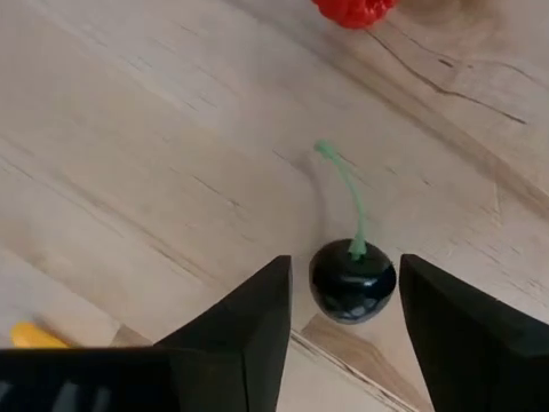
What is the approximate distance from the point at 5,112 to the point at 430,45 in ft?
0.44

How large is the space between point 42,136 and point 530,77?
0.490 ft

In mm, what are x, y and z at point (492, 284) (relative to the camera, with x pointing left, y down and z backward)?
(-70, 25, -112)

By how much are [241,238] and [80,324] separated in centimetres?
8.4

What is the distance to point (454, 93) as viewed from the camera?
96 mm

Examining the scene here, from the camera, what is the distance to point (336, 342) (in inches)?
5.36

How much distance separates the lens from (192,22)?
106mm

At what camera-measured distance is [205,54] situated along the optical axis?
4.26 inches

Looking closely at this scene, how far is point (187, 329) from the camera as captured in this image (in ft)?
0.22

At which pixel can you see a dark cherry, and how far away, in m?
(351, 284), 0.102 m

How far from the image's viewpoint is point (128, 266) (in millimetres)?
143

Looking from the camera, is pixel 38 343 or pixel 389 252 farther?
pixel 38 343

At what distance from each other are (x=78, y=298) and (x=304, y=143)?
11.1cm

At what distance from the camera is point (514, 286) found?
0.363ft

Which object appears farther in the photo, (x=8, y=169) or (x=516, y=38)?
(x=8, y=169)

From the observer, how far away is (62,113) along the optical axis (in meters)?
0.13

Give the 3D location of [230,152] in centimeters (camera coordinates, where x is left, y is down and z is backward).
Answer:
(1.3, -1.7, -11.8)

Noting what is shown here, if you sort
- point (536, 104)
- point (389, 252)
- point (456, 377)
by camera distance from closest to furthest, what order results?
1. point (456, 377)
2. point (536, 104)
3. point (389, 252)
